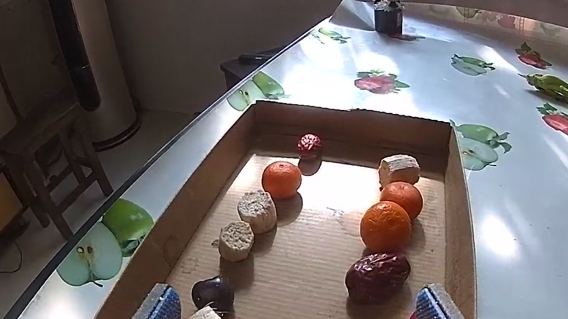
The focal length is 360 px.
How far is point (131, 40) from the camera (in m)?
1.71
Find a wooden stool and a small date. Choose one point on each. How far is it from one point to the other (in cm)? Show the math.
Wooden stool: pixel (60, 120), depth ~ 117.8 cm
Small date: pixel (375, 275), depth ~ 20.6 cm
Offset across the image ~ 105.6 cm
Depth offset = 117.8 - 20.6 = 97.2 cm
Distance = sqrt(offset across the image**2 + depth offset**2) = sqrt(105.6**2 + 97.2**2) = 143.5 cm
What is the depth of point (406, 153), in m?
0.33
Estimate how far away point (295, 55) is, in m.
0.51
